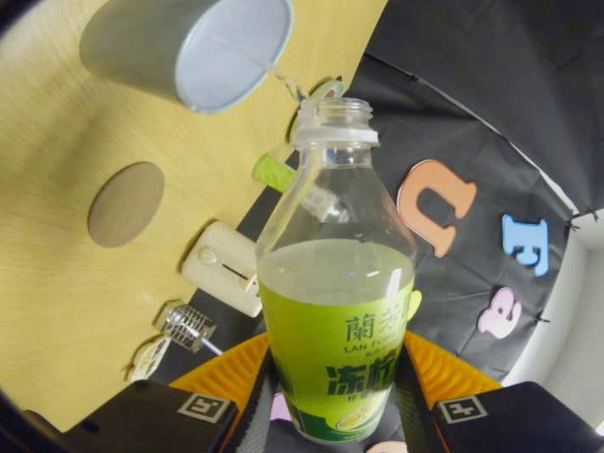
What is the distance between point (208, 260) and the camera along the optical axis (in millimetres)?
462

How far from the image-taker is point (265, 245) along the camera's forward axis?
9.8cm

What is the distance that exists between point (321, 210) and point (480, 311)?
3.530 ft

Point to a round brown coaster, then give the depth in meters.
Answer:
[125,204], 0.291 meters

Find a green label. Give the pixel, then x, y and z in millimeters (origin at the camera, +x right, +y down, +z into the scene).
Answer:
(305, 349), at (0, 51, 91)

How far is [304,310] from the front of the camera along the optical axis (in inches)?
3.38

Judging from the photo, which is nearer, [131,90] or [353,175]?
[353,175]

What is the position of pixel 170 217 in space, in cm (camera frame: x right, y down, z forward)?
(-22.7, -1.7, 42.9)

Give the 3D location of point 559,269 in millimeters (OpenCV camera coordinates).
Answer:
(1306, 267, 914)

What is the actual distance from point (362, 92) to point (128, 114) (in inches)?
31.45

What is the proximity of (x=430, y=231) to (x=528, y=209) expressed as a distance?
1.880 feet

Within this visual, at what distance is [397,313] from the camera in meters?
0.089

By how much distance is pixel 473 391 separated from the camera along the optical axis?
6.5cm

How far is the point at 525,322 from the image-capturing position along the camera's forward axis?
87.2 centimetres

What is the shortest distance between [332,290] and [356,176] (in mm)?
45

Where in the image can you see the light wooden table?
(36, 269)

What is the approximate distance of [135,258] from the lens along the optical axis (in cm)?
38.7

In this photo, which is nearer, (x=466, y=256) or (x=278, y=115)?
(x=278, y=115)

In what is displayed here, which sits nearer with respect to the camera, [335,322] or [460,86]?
[335,322]

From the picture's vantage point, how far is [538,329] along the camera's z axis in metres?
0.924
